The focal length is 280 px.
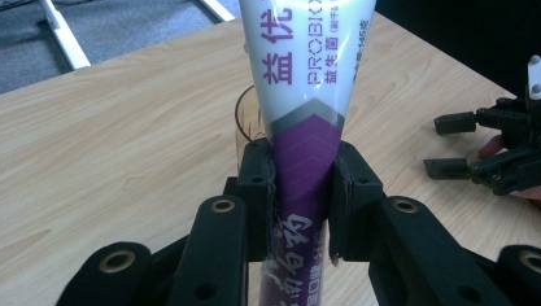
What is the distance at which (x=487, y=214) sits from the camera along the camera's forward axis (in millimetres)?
290

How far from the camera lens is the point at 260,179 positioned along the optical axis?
79 mm

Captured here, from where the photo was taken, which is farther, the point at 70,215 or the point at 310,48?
the point at 70,215

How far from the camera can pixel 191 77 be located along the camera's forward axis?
0.367 metres

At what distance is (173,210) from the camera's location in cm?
26.1

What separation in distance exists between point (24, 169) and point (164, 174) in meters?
0.133

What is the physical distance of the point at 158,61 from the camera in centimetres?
38.0

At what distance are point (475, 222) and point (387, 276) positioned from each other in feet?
0.922

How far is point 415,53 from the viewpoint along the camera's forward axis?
447 mm

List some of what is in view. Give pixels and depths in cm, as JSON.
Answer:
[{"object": "tube", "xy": [305, 114], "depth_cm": 8.1}]

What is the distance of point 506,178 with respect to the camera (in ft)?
0.797

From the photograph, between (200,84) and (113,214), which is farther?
(200,84)

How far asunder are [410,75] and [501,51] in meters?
0.879

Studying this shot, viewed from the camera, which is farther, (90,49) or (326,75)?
(90,49)

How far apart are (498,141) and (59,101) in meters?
0.505

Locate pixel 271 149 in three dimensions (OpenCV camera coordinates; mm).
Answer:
(0, -1, 90)

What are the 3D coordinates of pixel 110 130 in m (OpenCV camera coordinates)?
(-0.174, -0.025, 0.307)

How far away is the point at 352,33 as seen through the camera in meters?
0.075
